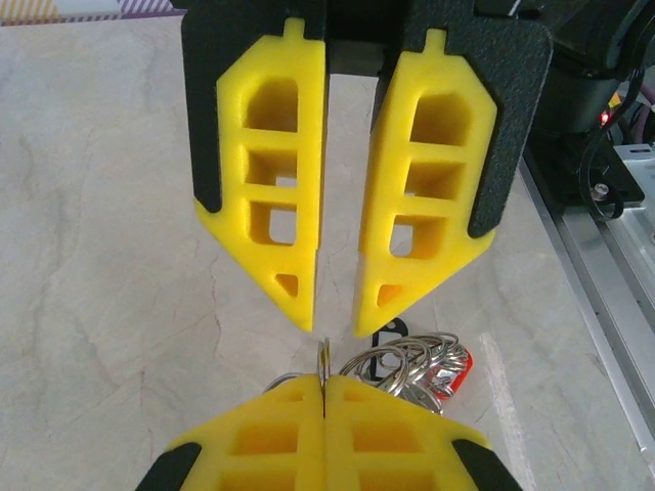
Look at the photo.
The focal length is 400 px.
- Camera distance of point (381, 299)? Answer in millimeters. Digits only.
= 91
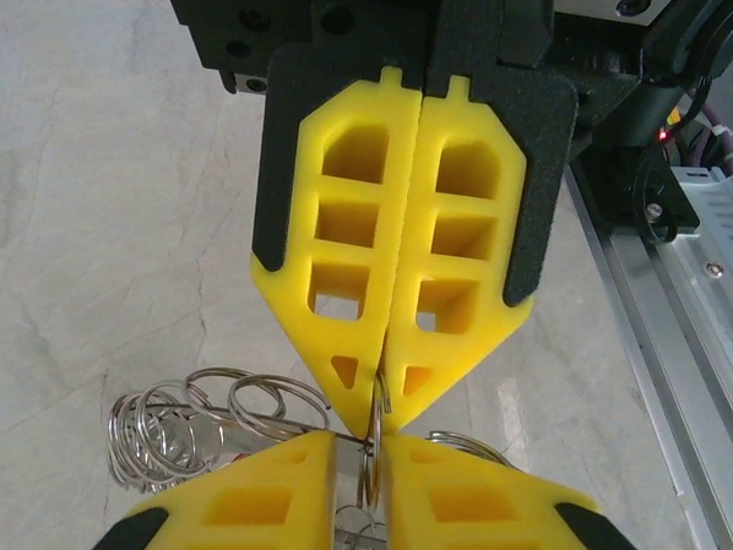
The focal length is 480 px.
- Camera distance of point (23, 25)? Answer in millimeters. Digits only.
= 424
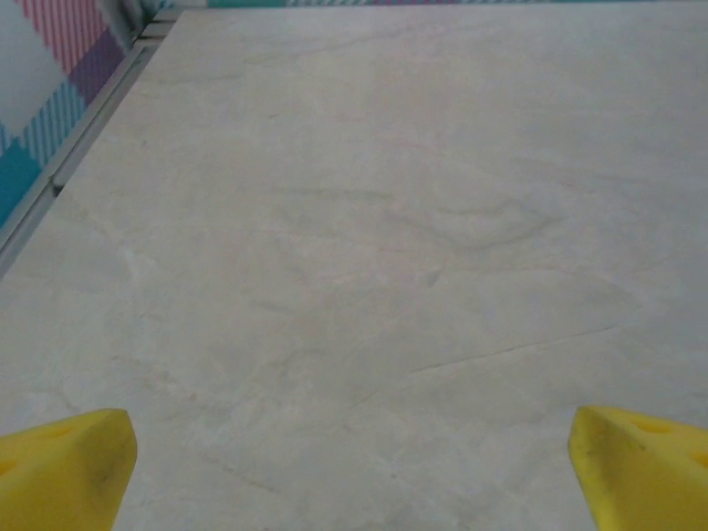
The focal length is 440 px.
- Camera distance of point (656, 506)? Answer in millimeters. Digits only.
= 69
